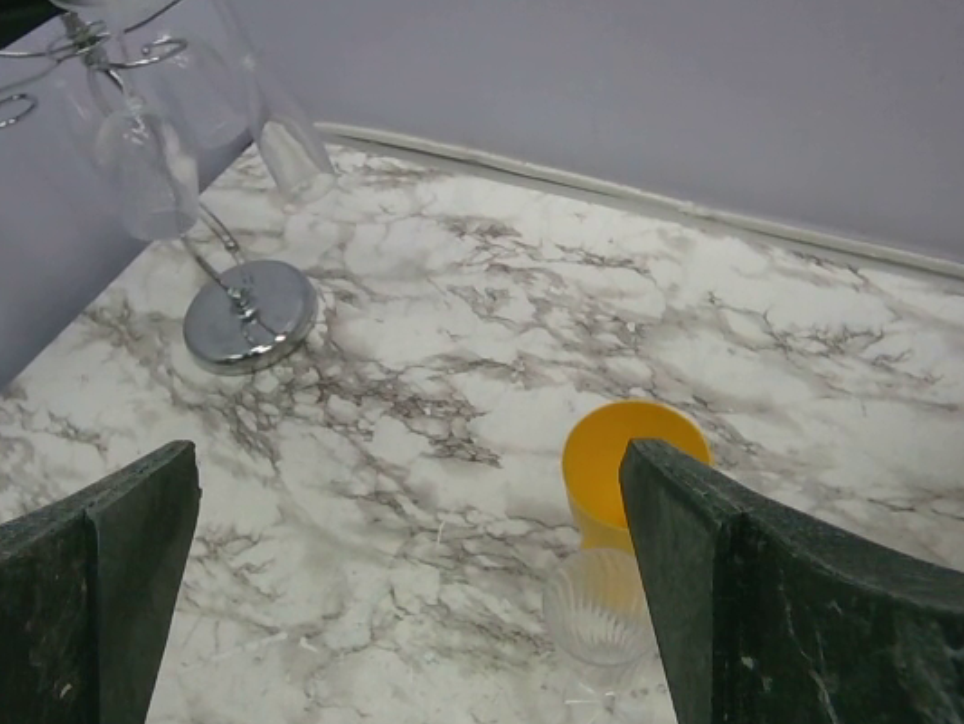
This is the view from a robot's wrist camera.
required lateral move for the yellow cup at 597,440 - right
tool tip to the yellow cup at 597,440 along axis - 15.0 cm
